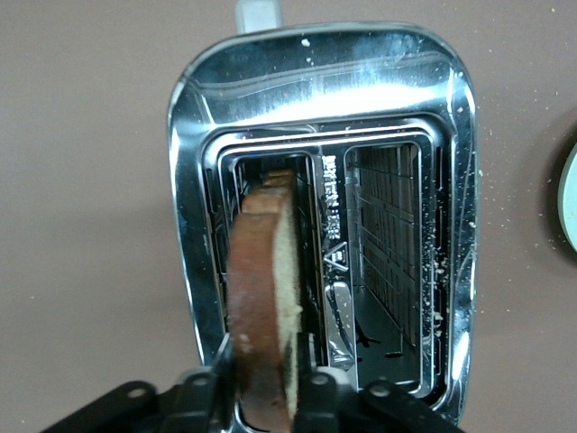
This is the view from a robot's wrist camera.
The distance between the lens and the surface at (49, 253) is 344 millimetres.
From the slice at (264, 289) to the toaster at (450, 180) it is 107 millimetres.
From the lens, the surface at (282, 396) is about 133 millimetres away.
From the camera's viewpoint, the farther of the slice at (264, 289) and the surface at (52, 27) is the surface at (52, 27).
Comparing the surface at (307, 418) and the toaster at (450, 180), the more distant object is the toaster at (450, 180).
Between the surface at (347, 113) and the surface at (307, 418), the distance is 122 millimetres.
The surface at (347, 113) appears at a camera distance of 157 millimetres.
